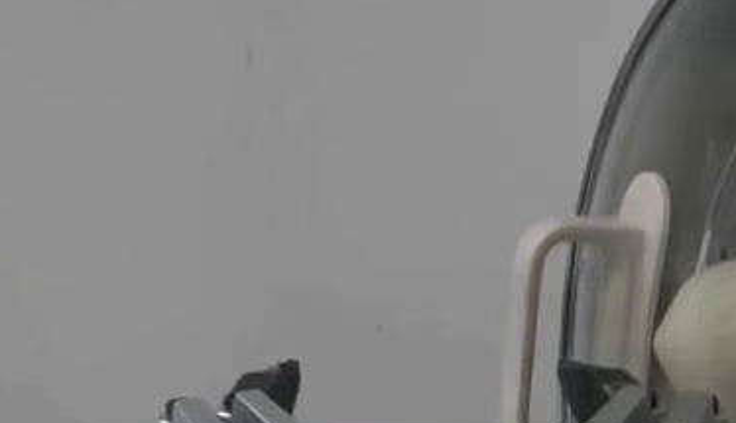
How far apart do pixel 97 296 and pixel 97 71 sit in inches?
7.63

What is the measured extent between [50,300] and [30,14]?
9.67 inches

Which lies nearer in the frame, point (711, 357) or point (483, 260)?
point (711, 357)

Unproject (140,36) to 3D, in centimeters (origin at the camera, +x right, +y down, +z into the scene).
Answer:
(-19.5, -15.0, 56.6)

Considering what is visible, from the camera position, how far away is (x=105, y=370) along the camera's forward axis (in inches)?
22.57

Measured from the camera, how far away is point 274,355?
572 mm

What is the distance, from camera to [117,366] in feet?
1.88

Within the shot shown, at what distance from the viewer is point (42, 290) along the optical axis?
57.1 centimetres

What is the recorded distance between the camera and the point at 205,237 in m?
0.57

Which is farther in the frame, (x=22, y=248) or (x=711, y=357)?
(x=22, y=248)

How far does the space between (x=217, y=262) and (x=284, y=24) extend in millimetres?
215

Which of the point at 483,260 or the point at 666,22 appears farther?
the point at 483,260

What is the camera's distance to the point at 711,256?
1.109 ft

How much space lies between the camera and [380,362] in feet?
1.87

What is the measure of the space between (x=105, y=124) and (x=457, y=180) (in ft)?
1.01

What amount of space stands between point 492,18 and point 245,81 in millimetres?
223

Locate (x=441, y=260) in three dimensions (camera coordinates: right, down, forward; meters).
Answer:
(0.065, 0.043, 0.569)

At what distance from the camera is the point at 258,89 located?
0.57 metres

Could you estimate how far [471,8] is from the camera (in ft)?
1.85

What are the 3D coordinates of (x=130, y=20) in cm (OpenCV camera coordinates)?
(-20.4, -16.4, 56.5)

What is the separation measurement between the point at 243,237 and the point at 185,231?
0.163 ft
